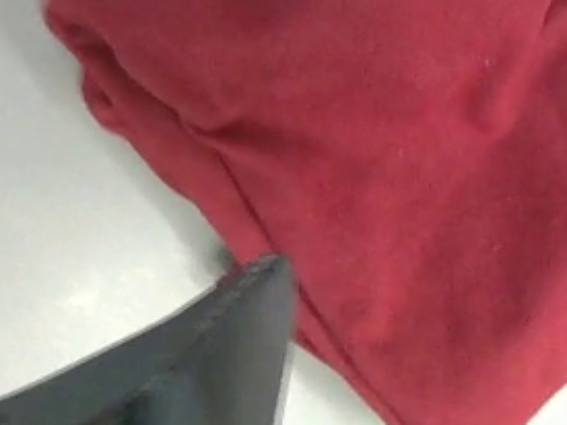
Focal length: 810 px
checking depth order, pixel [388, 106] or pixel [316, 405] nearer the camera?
I'd say pixel [388, 106].
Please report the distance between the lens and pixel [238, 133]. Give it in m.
Depth: 0.203 m.
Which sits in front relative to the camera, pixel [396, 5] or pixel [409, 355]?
Going with pixel [396, 5].
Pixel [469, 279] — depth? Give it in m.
0.241 m from the camera.
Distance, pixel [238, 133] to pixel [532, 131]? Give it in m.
Roughly 0.095 m in a straight line.
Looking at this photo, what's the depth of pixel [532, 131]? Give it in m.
About 0.240 m from the camera.
